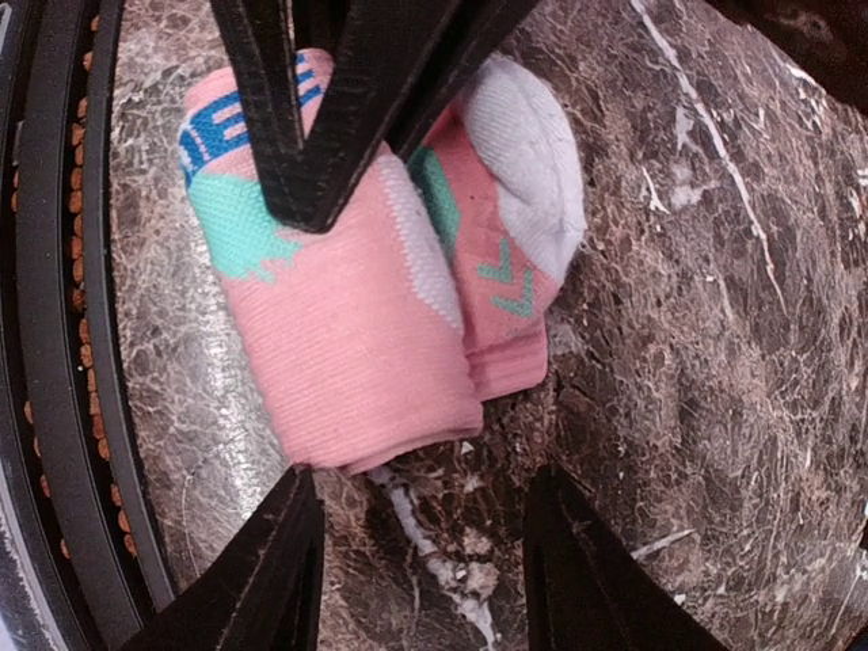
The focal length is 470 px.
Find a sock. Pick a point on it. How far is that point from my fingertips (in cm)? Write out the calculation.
Where the fingertips would meet: pixel (426, 492), depth ≈ 8.1 cm
Sock: pixel (347, 312), depth ≈ 8.5 cm
Forward = object depth - fingertip depth = 8.5 - 8.1 = 0.4 cm
Right of the fingertips ≈ -1.4 cm
Down from the fingertips ≈ -3.3 cm
Distance = √(forward² + right² + down²) = √(0.4² + (-1.4)² + (-3.3)²) = 3.6 cm
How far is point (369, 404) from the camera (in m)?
0.08
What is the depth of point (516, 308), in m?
0.11
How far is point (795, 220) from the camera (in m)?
0.15
